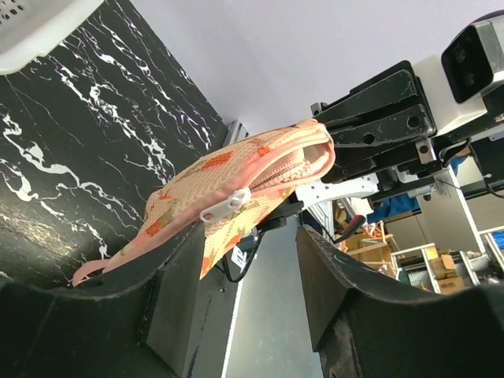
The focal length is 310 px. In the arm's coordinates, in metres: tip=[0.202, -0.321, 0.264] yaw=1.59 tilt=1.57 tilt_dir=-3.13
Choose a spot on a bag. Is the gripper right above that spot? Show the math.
Bag: pixel (237, 184)
Spot straight below the gripper: (12, 323)
Offset right in the picture ≈ -0.020 m, ignoring height (the point only appears right of the landing spot because of the viewpoint)
Offset up in the picture ≈ 0.011 m
Picture right, in the arm's axes = (cos(yaw), sin(yaw)) = (cos(1.59), sin(1.59)) = (-0.019, 1.000)
Picture up, in the arm's axes = (-sin(yaw), cos(yaw)) = (-1.000, -0.019)
Move = offset right × picture right + offset up × picture up = -0.020 × (-0.019, 1.000) + 0.011 × (-1.000, -0.019) = (-0.011, -0.020) m
Target = tip + move = (0.202, -0.321) + (-0.011, -0.020) = (0.191, -0.341) m
Length of the move = √((-0.011)² + (-0.020)²) = 0.023 m
Lined up (within 0.02 m)? 0.023 ≥ 0.02, so no
